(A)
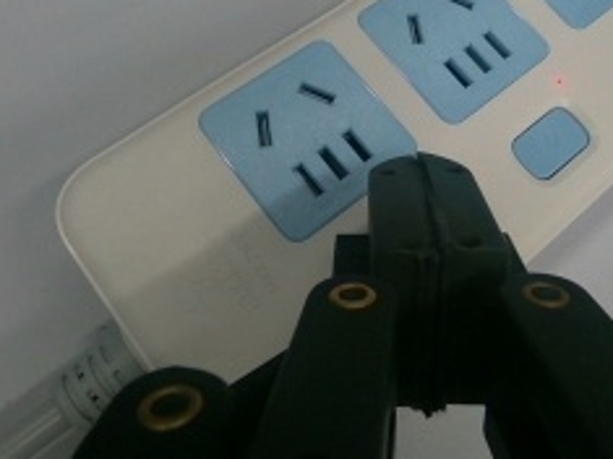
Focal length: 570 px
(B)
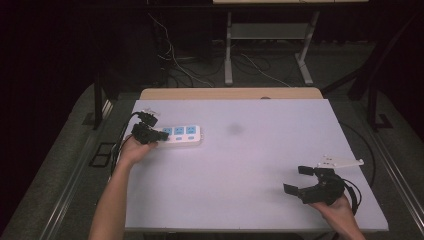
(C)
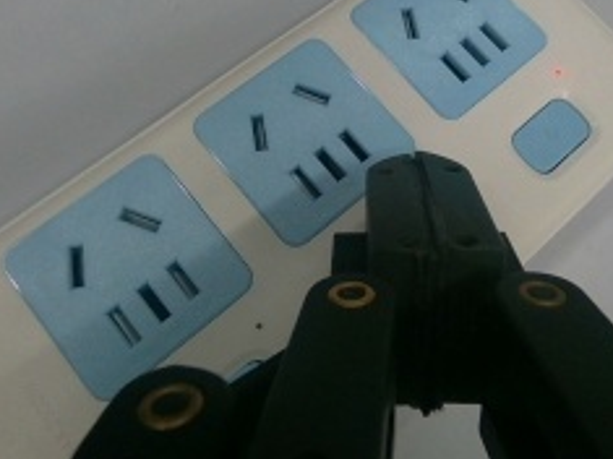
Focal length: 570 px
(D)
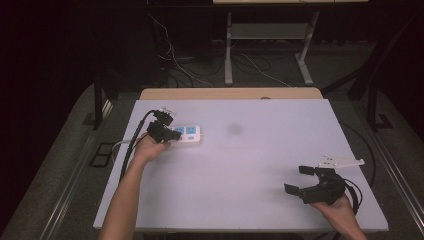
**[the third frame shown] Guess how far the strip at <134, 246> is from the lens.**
10.5 cm

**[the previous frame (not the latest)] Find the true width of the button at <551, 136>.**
1.1 cm

